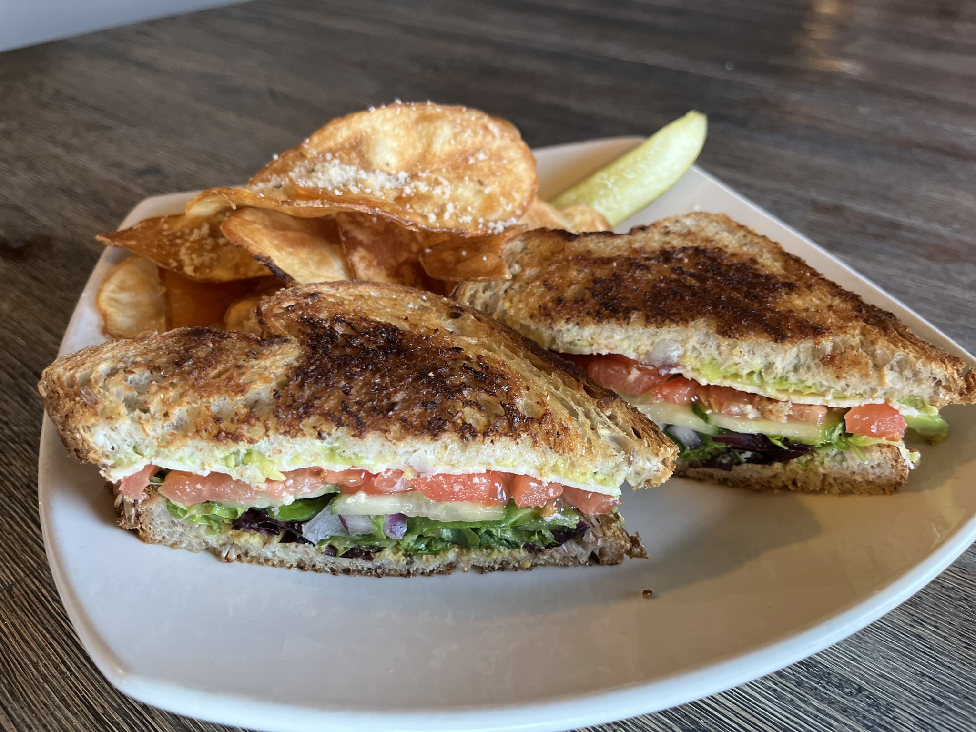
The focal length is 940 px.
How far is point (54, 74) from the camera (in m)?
0.41
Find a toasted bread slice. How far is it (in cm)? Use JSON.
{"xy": [351, 399], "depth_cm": 19.5}
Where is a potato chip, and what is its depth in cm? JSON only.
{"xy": [400, 173], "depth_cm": 24.4}
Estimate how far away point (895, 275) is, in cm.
29.2
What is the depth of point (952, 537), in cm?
18.7
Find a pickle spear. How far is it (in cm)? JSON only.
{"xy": [640, 172], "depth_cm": 29.5}
